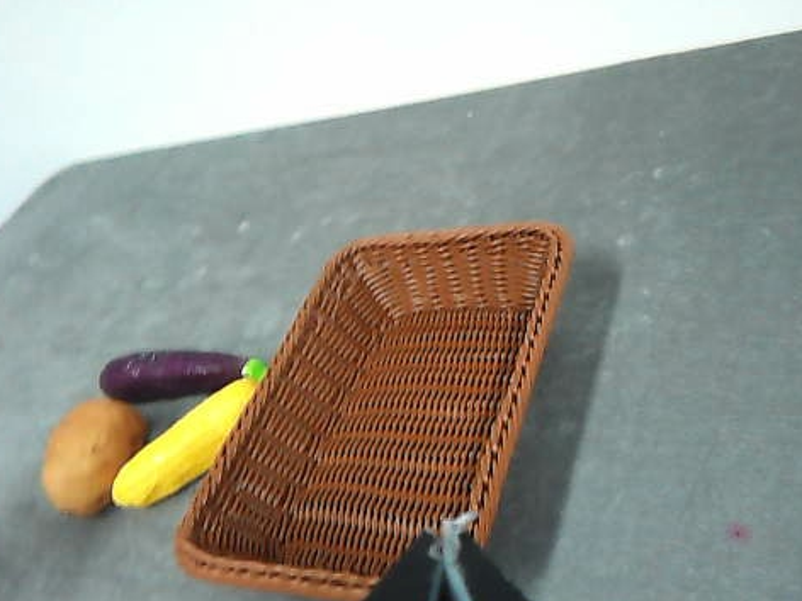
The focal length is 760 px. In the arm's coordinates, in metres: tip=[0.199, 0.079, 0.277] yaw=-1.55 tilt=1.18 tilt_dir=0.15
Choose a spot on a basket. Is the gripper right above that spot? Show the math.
Basket: at (391, 411)
Where the gripper would land: below the image
Offset right in the image ≈ -0.120 m
Offset up in the image ≈ 0.297 m
Image right, in the arm's axes = (cos(yaw), sin(yaw)) = (cos(-1.55), sin(-1.55)) = (0.021, -1.000)
Image up, in the arm's axes = (-sin(yaw), cos(yaw)) = (1.000, 0.021)
Move = offset right × image right + offset up × image up = -0.120 × (0.021, -1.000) + 0.297 × (1.000, 0.021) = (0.294, 0.126) m
Target = tip + move = (0.199, 0.079) + (0.294, 0.126) = (0.493, 0.205) m
Distance to move = √(0.294² + 0.126²) = 0.320 m
Lined up (within 0.02 m)? 0.320 ≥ 0.02, so no
